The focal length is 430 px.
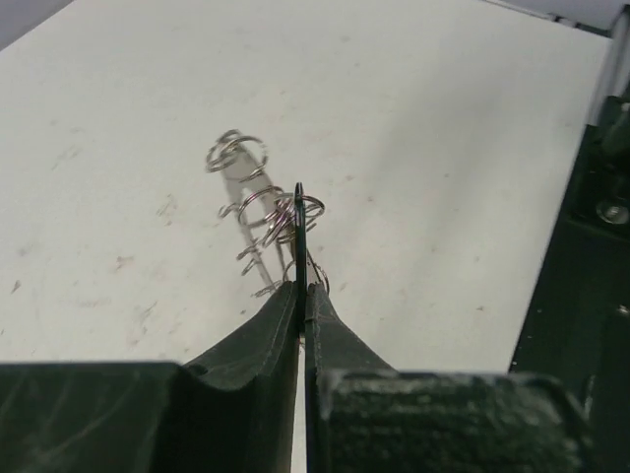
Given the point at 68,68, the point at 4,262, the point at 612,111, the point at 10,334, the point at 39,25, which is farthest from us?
the point at 39,25

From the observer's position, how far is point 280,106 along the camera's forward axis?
51.0 centimetres

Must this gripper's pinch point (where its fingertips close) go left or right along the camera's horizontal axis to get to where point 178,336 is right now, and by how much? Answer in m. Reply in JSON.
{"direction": "left", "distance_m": 0.114}

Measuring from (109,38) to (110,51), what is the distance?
29 millimetres

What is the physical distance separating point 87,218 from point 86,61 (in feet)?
0.824

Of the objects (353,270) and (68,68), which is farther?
(68,68)

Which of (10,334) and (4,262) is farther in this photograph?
(4,262)

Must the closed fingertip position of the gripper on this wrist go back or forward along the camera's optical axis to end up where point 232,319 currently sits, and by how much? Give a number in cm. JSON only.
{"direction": "forward", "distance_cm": 22.5}

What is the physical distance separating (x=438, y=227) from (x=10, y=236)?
42.3cm

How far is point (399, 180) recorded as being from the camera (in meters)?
0.454

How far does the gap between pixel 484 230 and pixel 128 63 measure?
0.480m

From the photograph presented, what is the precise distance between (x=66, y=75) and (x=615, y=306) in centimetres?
66.2

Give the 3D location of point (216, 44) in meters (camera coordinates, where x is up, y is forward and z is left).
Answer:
(0.255, 0.569, 0.131)

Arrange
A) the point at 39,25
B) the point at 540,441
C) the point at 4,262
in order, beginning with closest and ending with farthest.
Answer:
the point at 540,441, the point at 4,262, the point at 39,25

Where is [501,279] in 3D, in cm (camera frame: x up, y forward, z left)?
(-4.0, 39.6, -17.5)

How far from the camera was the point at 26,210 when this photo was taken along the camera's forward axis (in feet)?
1.417

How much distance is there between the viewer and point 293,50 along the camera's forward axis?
1.848ft

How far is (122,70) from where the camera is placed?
1.777 feet

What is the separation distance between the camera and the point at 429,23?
59.8cm

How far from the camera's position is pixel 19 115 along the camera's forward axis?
501mm

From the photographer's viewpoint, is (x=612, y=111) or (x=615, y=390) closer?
(x=615, y=390)

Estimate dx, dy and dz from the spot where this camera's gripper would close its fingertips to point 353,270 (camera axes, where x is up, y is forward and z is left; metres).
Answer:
(-0.013, 0.250, -0.040)

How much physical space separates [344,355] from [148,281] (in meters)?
0.349

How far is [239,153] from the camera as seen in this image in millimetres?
472

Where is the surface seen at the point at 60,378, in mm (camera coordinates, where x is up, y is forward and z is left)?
(-11, 33, 20)

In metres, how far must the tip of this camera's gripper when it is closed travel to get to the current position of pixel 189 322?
0.254

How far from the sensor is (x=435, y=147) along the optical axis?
1.571 feet
